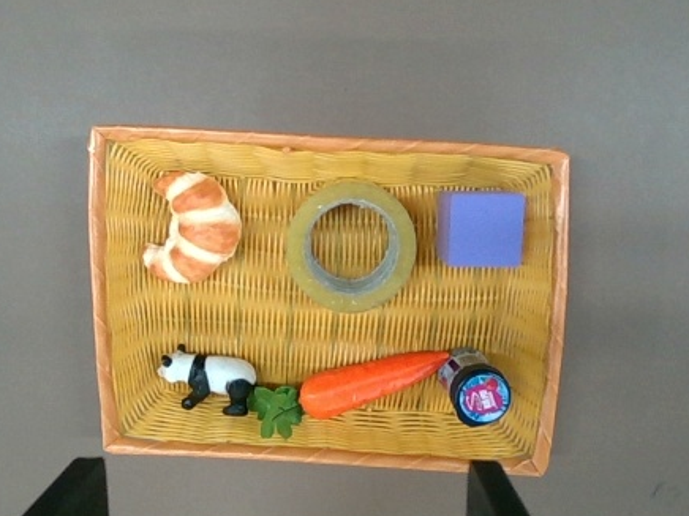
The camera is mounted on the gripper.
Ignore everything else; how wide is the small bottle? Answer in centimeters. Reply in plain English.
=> In reality, the small bottle is 4.5 cm wide.
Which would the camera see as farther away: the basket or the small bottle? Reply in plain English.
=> Of the basket and the small bottle, the camera is farther from the basket.
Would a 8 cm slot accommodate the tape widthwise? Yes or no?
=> No
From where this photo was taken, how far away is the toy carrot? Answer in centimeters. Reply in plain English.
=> The distance between the lens and the toy carrot is 55.8 cm.
